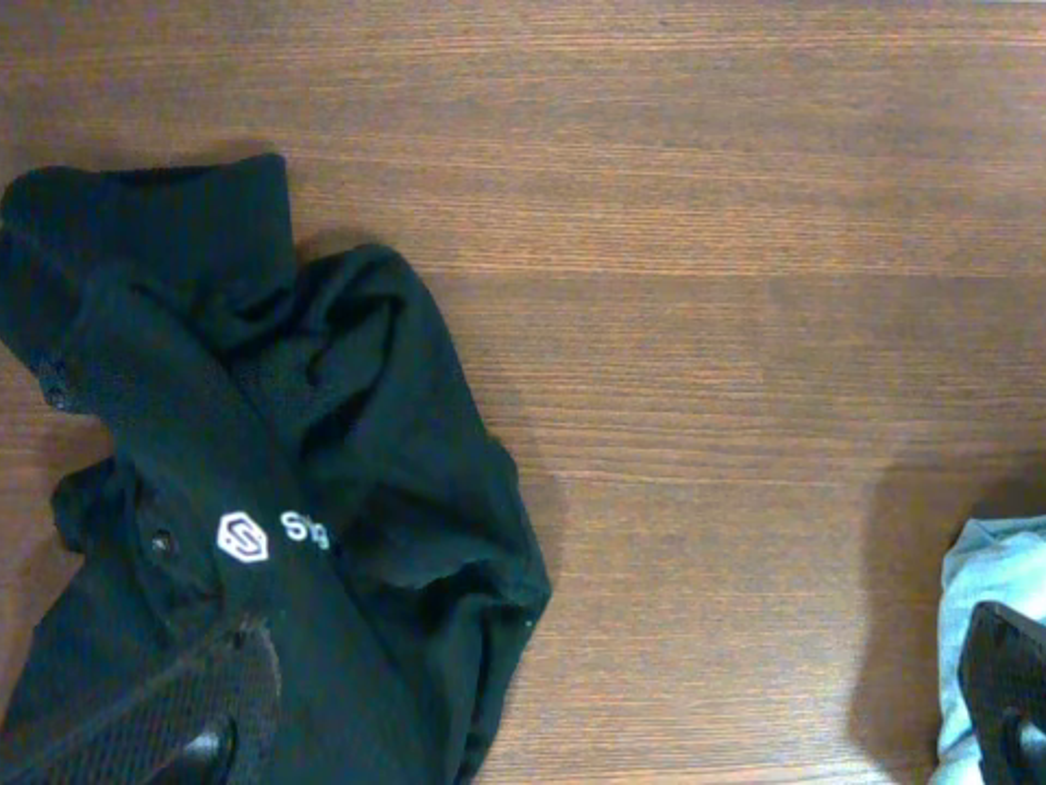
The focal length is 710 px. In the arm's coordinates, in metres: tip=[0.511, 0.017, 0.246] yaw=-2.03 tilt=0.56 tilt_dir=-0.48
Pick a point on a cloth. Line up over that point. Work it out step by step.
Cloth: pixel (301, 498)
Going straight down, the gripper lands at: (614, 514)
Gap right in the image ≈ -0.129 m
Gap up in the image ≈ 0.009 m
Image right, in the arm's axes = (cos(yaw), sin(yaw)) = (cos(-2.03), sin(-2.03)) = (-0.443, -0.896)
Image up, in the arm's axes = (-sin(yaw), cos(yaw)) = (0.896, -0.443)
Move = gap right × image right + gap up × image up = -0.129 × (-0.443, -0.896) + 0.009 × (0.896, -0.443) = (0.065, 0.112) m
Goal = tip + move = (0.511, 0.017) + (0.065, 0.112) = (0.576, 0.129) m
Distance to move = √(0.065² + 0.112²) = 0.129 m
Lined up to begin with (within 0.02 m)? 0.129 ≥ 0.02, so no
